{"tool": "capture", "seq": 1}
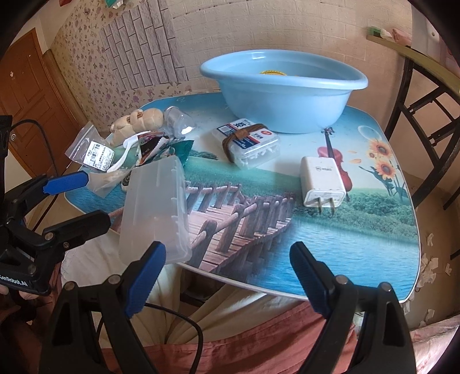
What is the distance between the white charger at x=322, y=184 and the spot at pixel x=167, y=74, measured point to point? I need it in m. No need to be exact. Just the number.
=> 1.07
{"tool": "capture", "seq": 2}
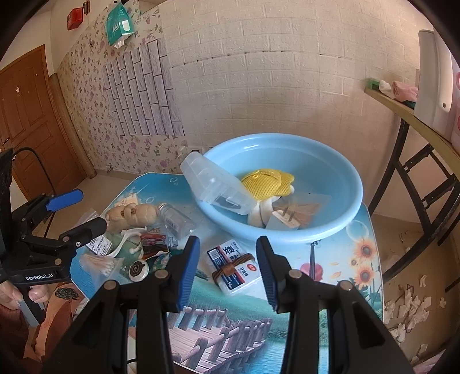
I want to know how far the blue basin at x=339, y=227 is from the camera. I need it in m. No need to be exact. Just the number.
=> 0.15
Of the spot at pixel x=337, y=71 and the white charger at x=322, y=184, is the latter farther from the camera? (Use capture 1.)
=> no
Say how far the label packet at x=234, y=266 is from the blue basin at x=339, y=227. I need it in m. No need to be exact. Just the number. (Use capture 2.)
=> 0.13
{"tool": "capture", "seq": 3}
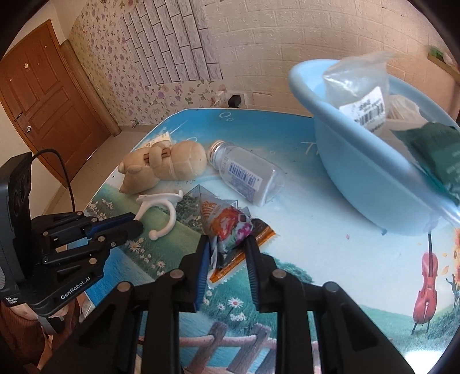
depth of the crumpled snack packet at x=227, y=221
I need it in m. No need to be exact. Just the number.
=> 0.12
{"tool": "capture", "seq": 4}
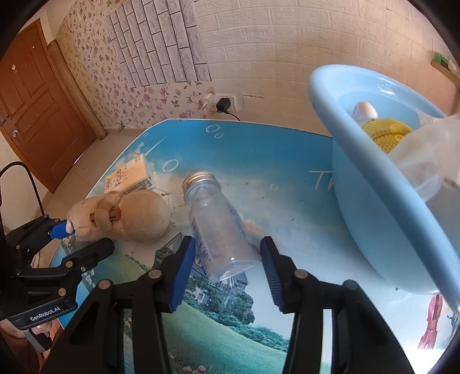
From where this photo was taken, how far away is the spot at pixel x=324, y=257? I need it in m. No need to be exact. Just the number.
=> 0.11
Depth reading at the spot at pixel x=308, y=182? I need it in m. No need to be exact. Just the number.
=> 0.16
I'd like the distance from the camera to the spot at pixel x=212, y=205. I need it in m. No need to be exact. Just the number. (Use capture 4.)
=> 0.12
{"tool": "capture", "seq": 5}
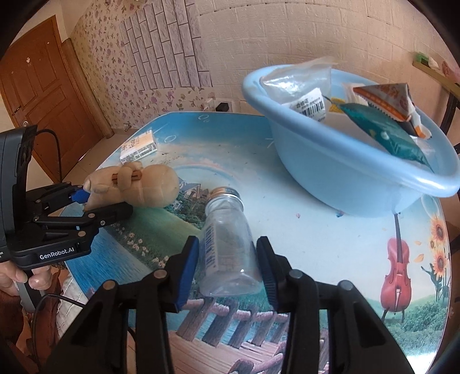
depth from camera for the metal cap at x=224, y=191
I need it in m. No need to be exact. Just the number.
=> 0.15
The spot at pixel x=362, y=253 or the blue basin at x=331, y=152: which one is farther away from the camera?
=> spot at pixel x=362, y=253
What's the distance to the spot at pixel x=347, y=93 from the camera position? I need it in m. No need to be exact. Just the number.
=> 0.13
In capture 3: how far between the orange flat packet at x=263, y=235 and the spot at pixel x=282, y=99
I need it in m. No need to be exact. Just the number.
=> 0.73
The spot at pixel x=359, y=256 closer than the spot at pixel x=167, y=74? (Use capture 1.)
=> yes
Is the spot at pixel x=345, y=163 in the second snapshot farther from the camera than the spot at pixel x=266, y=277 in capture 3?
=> yes
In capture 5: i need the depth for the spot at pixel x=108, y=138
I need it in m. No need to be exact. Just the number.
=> 1.68
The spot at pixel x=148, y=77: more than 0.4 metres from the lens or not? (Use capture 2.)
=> yes
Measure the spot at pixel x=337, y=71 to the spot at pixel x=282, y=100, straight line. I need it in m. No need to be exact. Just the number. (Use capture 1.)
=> 0.18
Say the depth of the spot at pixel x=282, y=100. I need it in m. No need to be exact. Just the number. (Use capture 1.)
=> 0.17
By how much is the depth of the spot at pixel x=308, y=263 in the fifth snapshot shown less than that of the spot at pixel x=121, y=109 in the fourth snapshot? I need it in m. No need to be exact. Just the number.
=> 1.01
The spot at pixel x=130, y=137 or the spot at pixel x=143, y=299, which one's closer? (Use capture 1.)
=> spot at pixel x=143, y=299
